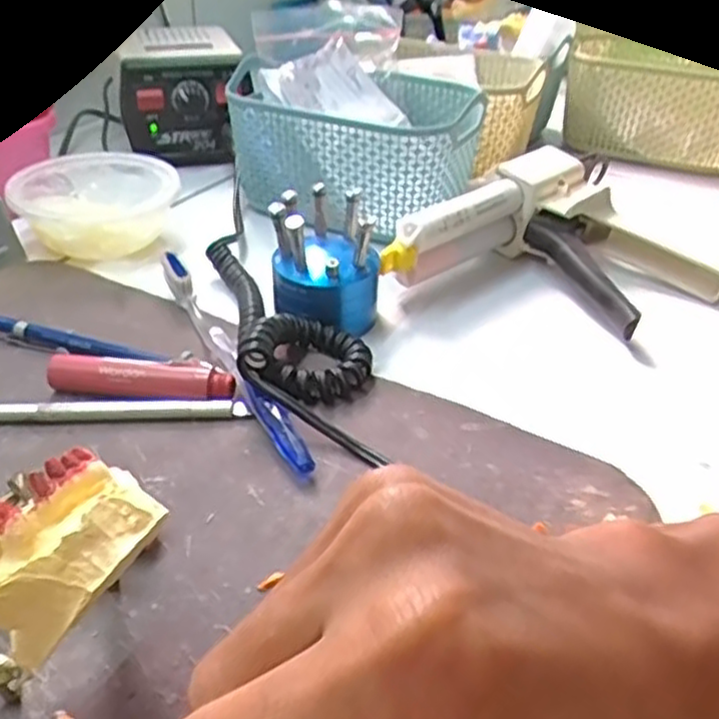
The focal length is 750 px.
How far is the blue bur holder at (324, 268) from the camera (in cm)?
41.0
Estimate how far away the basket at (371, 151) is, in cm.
53.4
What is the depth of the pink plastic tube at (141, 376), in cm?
35.1
